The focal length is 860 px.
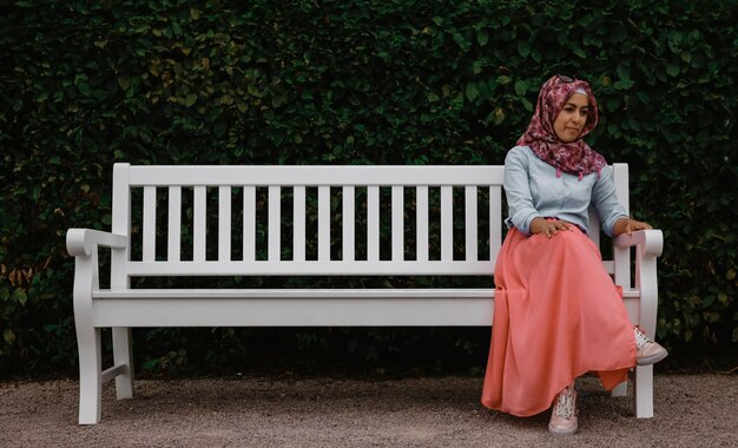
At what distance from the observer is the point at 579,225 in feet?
12.1

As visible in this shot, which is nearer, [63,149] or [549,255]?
[549,255]

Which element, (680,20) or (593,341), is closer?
(593,341)

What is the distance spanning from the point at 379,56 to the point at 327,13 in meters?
0.34

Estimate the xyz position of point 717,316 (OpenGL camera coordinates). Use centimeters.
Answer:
(176, -47, -436)

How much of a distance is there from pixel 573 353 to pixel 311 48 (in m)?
2.01

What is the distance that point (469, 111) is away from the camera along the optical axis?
4340 millimetres

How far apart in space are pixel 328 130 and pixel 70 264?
58.1 inches

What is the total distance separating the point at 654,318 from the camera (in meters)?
3.43

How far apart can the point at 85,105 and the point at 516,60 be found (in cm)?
215

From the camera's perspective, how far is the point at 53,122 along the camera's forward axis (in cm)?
428

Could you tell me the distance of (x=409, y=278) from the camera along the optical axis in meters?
4.43

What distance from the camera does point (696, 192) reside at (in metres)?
4.29

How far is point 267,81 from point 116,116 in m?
0.76

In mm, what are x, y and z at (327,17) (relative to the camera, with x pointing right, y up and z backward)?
(-208, 1027, -4289)

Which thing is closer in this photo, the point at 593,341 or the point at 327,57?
the point at 593,341

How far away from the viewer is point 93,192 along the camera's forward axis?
4.34 metres

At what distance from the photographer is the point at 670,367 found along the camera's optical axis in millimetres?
4594

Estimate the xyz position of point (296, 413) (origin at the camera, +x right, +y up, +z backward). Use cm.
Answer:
(-31, -80, -366)

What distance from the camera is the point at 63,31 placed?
4.25m

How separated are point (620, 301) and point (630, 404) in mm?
829
